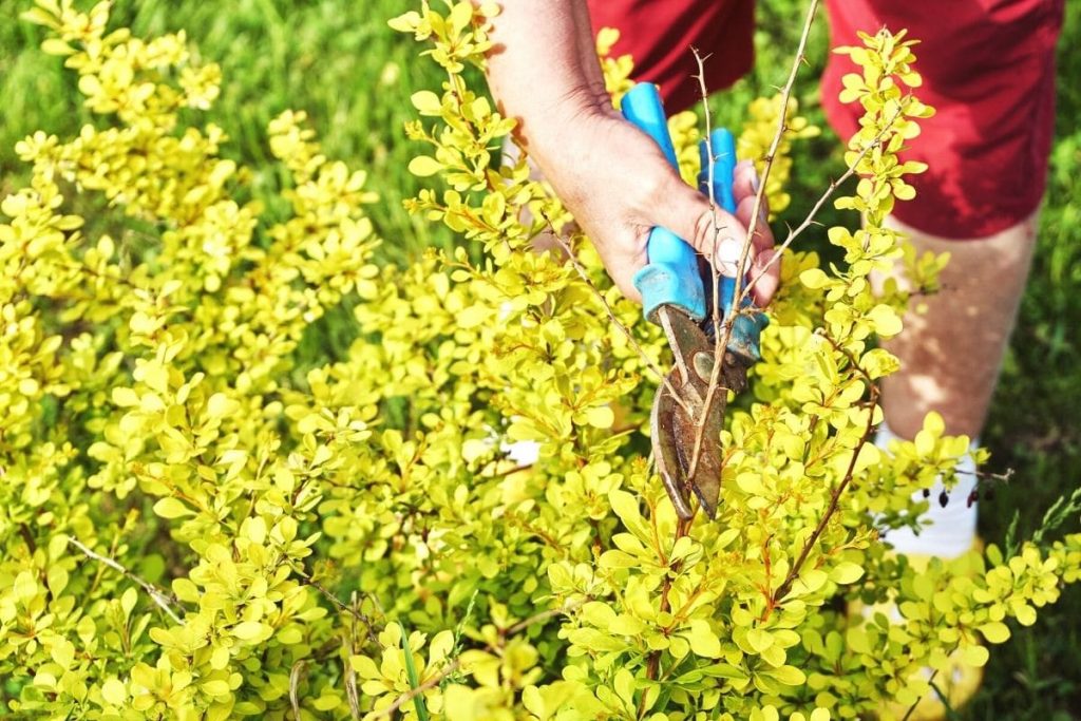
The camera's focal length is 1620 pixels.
Depth reading at the bare twig @ column 818, row 204?
a. 1189 millimeters
b. 688 millimeters
b.
Depth reading at the white sock?
a. 533 millimeters
b. 1040 millimeters
b.
Depth reading at the blue shear handle @ column 663, row 242?
a. 234 millimeters
b. 1394 millimeters
c. 769 millimeters
d. 424 millimeters
c.
Depth reading at the pruning shears?
a. 2993 millimeters
b. 376 millimeters
c. 750 millimeters
d. 1498 millimeters
c.
Depth reading at pixel column 1009, row 592?
a. 486 millimeters
b. 752 millimeters
b.
